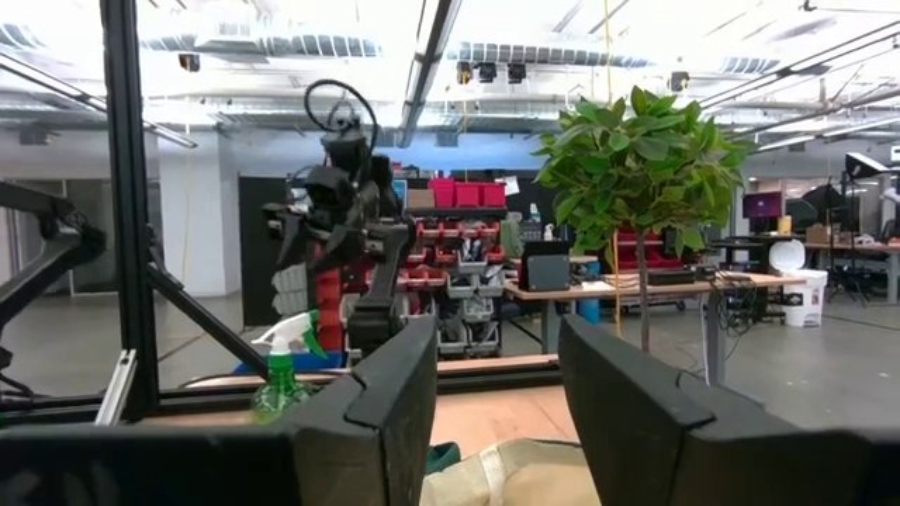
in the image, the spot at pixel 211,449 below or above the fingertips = below
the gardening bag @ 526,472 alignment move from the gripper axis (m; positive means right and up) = [+0.035, -0.171]
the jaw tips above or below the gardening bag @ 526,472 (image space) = above
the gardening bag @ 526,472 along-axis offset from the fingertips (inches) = 4.8
